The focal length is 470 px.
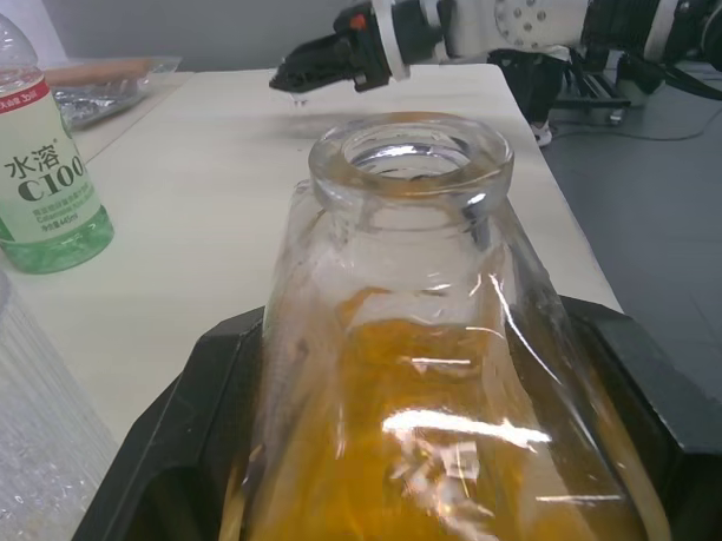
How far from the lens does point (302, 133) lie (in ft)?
1.411

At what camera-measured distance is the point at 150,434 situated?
0.201 feet

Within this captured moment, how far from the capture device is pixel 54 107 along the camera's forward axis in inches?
10.17

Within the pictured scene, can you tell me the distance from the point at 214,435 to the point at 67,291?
0.849 ft

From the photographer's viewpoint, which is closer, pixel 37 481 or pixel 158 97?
pixel 37 481

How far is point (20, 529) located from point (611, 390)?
0.515 ft

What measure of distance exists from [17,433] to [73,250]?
19.2 centimetres

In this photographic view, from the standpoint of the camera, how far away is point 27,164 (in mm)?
248

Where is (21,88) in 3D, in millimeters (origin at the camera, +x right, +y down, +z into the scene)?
(-174, -93, 237)

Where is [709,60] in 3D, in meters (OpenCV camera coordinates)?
(0.229, -0.138, 0.301)

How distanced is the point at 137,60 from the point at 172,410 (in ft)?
1.910

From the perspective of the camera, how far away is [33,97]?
24.3 cm

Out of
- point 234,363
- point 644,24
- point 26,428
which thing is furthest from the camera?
point 644,24

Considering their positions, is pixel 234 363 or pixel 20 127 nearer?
pixel 234 363

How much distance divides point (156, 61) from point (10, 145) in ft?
1.138

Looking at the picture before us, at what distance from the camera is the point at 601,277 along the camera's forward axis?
0.252 meters

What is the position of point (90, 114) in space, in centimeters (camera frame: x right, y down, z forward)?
(-26.3, -15.1, 44.8)

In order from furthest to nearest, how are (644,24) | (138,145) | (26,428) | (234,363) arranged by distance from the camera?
(138,145) > (644,24) > (26,428) > (234,363)

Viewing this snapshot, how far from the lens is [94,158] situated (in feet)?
1.341

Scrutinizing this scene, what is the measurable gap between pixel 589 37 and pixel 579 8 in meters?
0.021

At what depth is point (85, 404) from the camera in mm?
148

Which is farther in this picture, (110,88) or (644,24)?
(110,88)

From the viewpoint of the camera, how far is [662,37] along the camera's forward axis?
1.012 feet
